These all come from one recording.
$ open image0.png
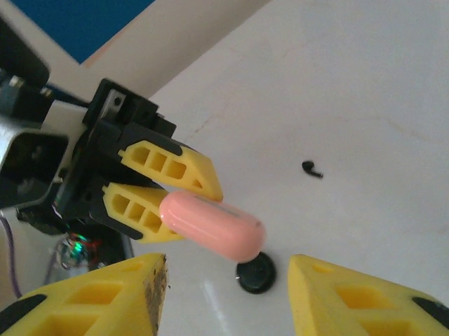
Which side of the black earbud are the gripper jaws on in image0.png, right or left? left
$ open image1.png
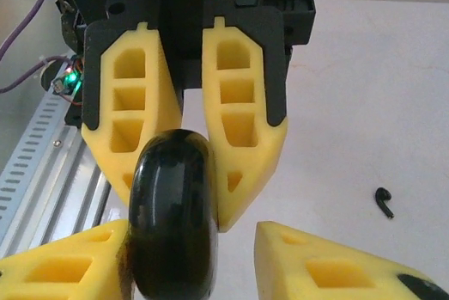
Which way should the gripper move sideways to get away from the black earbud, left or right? left
